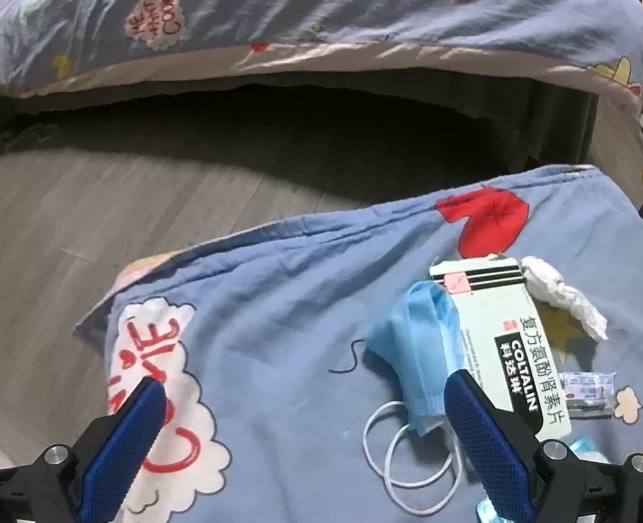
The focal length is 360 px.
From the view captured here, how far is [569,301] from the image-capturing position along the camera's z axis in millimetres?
191

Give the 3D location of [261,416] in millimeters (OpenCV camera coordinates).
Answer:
(-34, 88, 186)

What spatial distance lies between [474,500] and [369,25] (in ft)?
1.781

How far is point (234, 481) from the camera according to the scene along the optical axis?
6.44 inches

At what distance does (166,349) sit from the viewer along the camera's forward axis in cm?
20.2

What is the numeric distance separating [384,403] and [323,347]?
50 mm

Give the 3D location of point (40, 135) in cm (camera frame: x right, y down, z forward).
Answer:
(-94.6, -44.8, 86.7)

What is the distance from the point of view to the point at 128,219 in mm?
604

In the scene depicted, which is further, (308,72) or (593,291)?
(308,72)

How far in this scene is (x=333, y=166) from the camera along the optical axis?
653 mm

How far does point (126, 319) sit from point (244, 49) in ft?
1.600

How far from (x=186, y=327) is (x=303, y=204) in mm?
422

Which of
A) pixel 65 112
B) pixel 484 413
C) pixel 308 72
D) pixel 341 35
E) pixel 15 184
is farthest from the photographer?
pixel 65 112

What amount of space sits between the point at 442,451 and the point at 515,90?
50.6 centimetres

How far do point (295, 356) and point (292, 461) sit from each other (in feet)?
0.208

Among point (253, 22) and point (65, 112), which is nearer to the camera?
point (253, 22)

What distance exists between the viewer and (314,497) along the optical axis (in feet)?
0.526

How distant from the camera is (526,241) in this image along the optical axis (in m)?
0.254

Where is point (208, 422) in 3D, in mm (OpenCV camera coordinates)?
(-65, 92, 181)

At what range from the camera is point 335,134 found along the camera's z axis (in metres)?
0.710

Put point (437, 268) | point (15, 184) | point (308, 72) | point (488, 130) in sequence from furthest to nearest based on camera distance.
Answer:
point (15, 184) → point (488, 130) → point (308, 72) → point (437, 268)

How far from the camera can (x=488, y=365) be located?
0.598ft

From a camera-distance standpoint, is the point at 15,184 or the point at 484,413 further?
the point at 15,184
